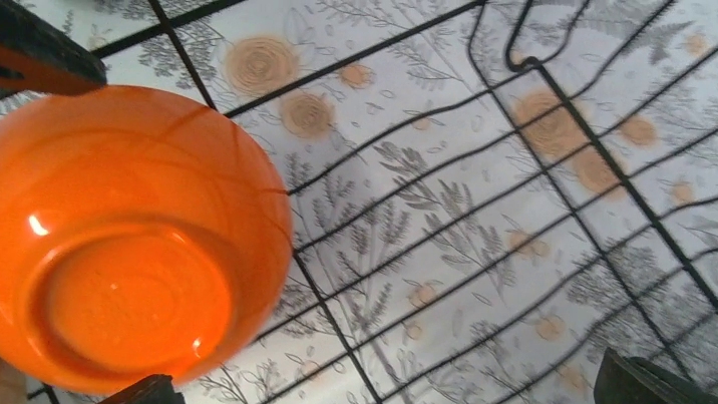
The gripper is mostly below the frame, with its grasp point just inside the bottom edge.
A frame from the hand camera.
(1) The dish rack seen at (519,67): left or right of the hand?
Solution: Right
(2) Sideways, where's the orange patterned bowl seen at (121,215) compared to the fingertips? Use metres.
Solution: 0.072 metres left
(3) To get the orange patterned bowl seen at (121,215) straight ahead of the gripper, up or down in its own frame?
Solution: Up
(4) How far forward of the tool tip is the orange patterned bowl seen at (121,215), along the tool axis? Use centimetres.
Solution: ~3.4 centimetres
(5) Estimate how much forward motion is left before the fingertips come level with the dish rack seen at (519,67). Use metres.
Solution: ~0.214 metres
